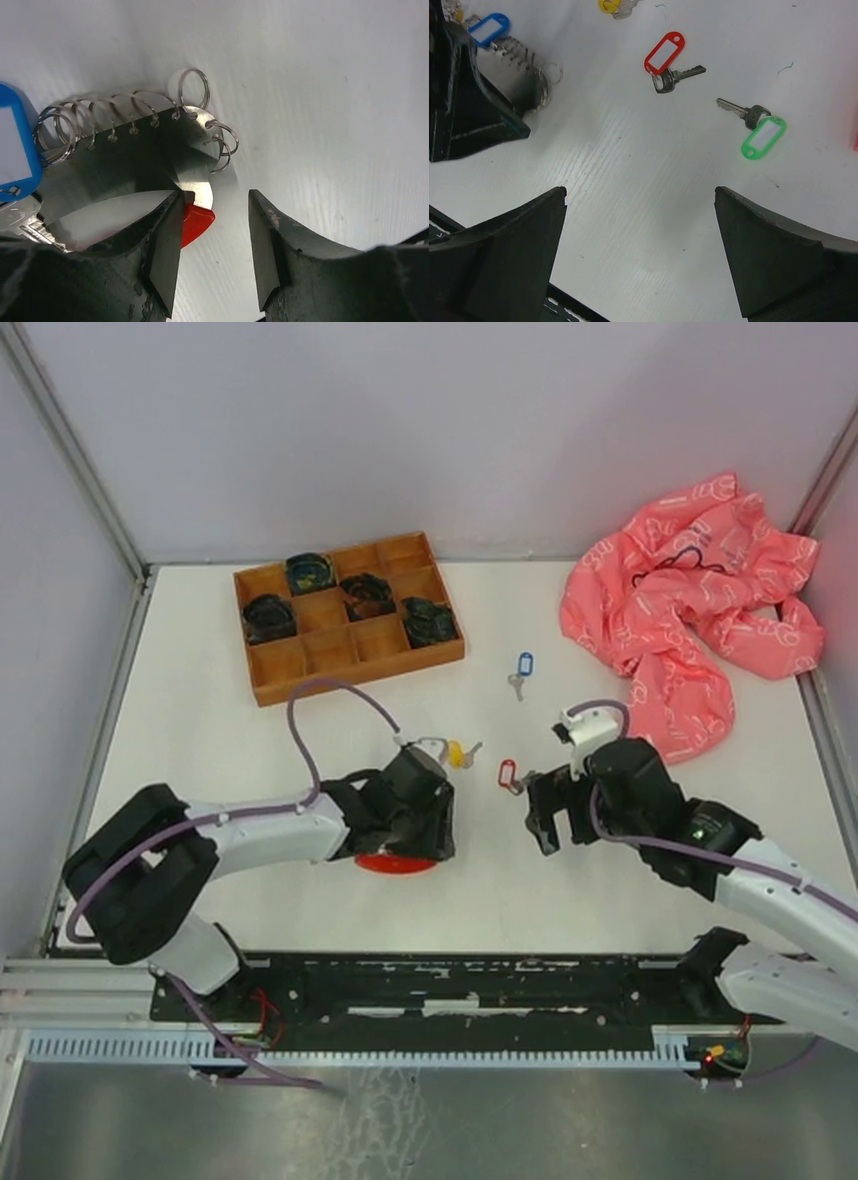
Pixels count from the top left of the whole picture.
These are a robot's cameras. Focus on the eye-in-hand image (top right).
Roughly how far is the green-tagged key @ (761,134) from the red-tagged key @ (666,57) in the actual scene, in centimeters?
Straight line: 11.7 centimeters.
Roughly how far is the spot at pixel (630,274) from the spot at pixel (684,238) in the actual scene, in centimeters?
Straight line: 6.7 centimeters.
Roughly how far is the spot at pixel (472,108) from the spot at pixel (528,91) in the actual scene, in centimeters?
Straight line: 9.1 centimeters.
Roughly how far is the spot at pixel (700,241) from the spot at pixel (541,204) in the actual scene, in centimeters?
Straight line: 18.5 centimeters.
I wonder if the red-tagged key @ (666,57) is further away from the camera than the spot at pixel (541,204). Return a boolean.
true
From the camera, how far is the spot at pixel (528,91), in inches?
I'd estimate 10.8 inches.
